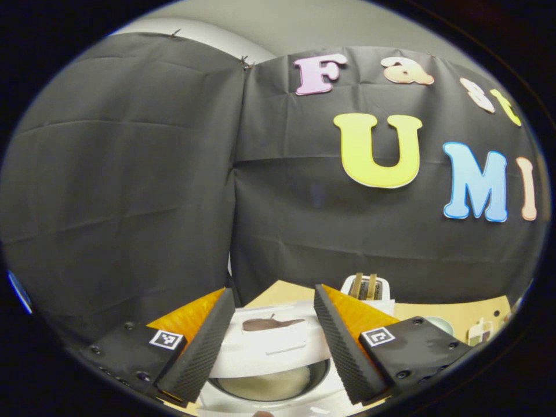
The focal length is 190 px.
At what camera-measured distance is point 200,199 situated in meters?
0.82

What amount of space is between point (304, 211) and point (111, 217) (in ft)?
2.68

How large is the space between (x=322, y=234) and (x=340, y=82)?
849 mm

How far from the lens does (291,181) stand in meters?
0.81

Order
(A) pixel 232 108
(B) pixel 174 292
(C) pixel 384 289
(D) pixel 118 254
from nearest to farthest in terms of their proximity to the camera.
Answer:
1. (C) pixel 384 289
2. (D) pixel 118 254
3. (B) pixel 174 292
4. (A) pixel 232 108

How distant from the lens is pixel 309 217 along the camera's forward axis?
0.79 meters

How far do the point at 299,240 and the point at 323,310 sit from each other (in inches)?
28.10

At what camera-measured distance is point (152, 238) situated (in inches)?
25.35

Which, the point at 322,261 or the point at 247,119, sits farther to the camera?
the point at 247,119

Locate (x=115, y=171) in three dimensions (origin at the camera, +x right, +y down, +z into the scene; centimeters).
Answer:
(-63.0, -16.9, 50.0)

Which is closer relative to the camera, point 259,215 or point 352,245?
point 352,245

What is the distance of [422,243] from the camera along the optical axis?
560 millimetres

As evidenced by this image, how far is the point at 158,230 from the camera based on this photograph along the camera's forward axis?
66.7 centimetres

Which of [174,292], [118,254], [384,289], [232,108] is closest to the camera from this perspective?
[384,289]

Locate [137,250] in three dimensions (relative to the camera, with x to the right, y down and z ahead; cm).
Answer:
(-58.4, 19.8, 59.1)

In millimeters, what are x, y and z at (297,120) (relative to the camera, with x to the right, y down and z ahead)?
(98, -478, 790)

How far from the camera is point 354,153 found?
2.211 feet

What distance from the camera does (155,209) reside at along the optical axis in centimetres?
65.4

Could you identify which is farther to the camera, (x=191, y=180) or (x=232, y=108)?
(x=232, y=108)

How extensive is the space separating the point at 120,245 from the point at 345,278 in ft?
3.21

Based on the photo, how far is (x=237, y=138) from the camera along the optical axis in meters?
0.95

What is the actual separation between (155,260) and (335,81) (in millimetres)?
1282

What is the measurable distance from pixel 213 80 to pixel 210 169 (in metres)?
0.62
